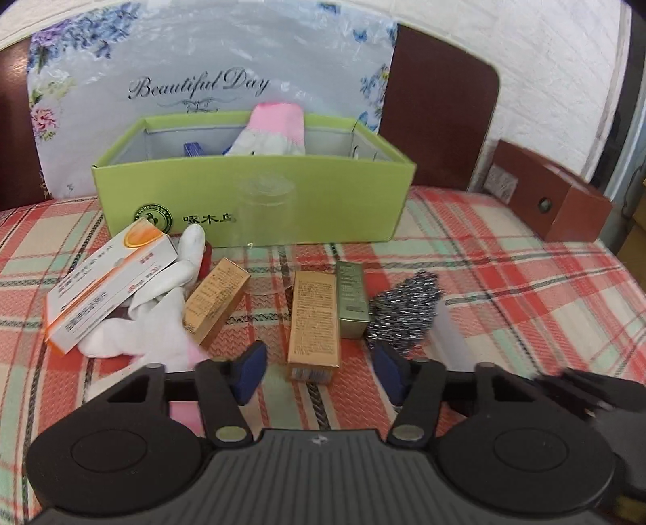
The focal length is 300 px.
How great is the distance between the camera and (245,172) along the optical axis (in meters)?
0.217

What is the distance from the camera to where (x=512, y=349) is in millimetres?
228

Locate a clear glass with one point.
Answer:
(265, 214)

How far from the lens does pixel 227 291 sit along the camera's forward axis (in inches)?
7.46

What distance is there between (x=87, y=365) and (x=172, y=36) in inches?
13.37

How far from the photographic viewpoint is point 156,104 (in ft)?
0.917

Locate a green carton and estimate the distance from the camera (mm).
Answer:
[351, 299], 214 mm

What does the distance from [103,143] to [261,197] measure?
0.280 m

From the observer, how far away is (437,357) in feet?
0.697

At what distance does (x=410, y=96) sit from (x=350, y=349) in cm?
35.3

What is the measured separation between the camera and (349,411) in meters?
0.171

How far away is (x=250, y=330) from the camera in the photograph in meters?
0.206

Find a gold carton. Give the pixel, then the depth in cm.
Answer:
[315,323], 19.0 cm

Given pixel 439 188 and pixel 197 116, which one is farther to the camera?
pixel 439 188

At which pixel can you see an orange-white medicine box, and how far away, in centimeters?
(109, 287), 15.7 centimeters

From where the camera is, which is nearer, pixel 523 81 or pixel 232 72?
pixel 232 72

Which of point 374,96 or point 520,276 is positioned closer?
point 520,276

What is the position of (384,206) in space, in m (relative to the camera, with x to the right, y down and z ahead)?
(0.062, -0.063, 0.273)

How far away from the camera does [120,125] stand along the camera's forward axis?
27.8cm

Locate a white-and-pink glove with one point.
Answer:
(162, 311)

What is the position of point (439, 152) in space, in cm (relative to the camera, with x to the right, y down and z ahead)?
(19.3, -19.3, 42.5)

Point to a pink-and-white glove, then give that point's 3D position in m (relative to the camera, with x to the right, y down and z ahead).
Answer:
[271, 129], at (-0.052, -0.156, 0.298)

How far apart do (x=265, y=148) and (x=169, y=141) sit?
135 millimetres
